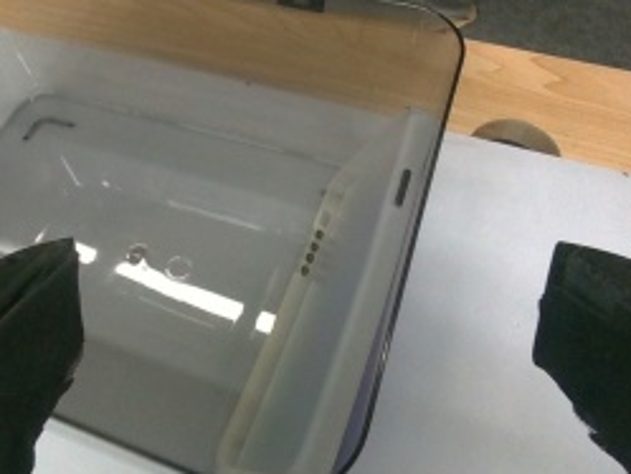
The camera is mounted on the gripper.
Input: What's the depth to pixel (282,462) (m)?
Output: It's 0.212 metres away.
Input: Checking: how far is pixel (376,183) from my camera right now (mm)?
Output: 281 millimetres from the camera.
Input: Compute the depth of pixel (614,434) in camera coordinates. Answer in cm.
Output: 8.1 centimetres, roughly.
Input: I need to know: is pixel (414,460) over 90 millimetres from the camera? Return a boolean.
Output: True
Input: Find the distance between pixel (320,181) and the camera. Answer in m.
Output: 0.281 metres.
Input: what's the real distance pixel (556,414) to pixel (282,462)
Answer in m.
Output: About 0.110 metres.
